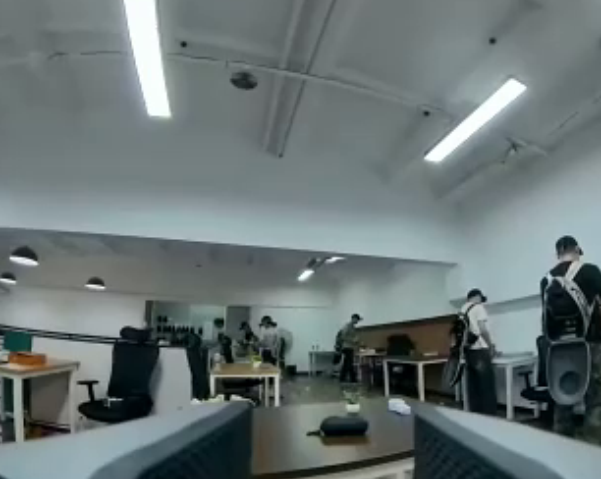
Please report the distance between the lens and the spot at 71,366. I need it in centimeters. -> About 244.9 cm.
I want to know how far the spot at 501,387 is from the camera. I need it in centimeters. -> About 316.2 cm.
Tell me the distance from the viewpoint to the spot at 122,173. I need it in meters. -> About 3.357 m.
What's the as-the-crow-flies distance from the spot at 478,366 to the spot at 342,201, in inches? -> About 104.0 in.
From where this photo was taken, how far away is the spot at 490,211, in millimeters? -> About 3630 mm.
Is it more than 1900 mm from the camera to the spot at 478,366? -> Yes.
